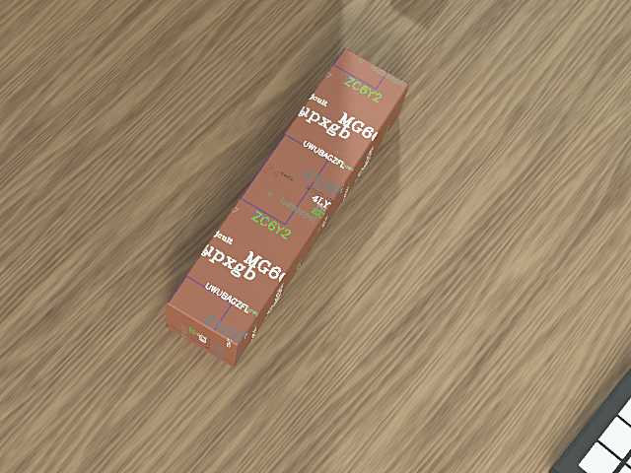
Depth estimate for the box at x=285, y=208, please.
28.9 inches.

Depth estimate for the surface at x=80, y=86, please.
31.3 inches.

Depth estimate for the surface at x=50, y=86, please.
31.2 inches.

